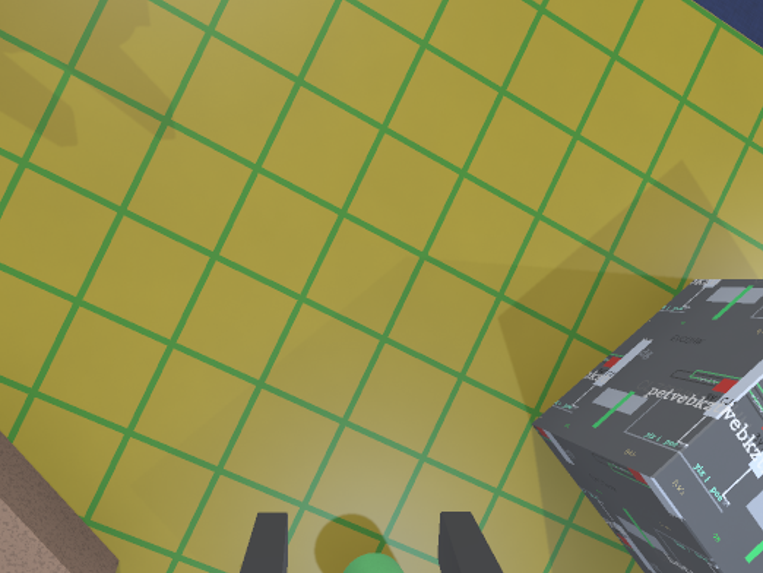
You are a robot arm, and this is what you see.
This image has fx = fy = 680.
Operator: Say which of pixel (497, 174) and the box at pixel (708, 465) is closer to the gripper's fingertips.
Robot: box at pixel (708, 465)
Operator: Horizontally speaking, is pixel (610, 70) right of the tool tip? Yes or no?
Robot: yes
Operator: What vertical jog, in the end effector's frame, puts the fingertips in line with pixel (610, 70)? (in centimetres) Roughly is fine. Count down as positive.
Robot: -11
Operator: How much further along its pointing direction must the tool tip go to reach the level of pixel (610, 70)? (in centimetres) Roughly is fine.
Robot: 25
Operator: In which direction and by how much should the end effector translate sideways to align with pixel (608, 135)? (in centimetres) Roughly is fine. Count right as positive.
Robot: 14
Operator: How far does the arm still need to advance before the fingertips are even with pixel (608, 135)? (in centimetres) Roughly is fine.
Robot: 24
Operator: Give the vertical distance between the gripper's pointing direction and pixel (608, 135) in the hand-mounted camera view. (in centimetres) Roughly is fine. Use signs: + is down.
Robot: -8
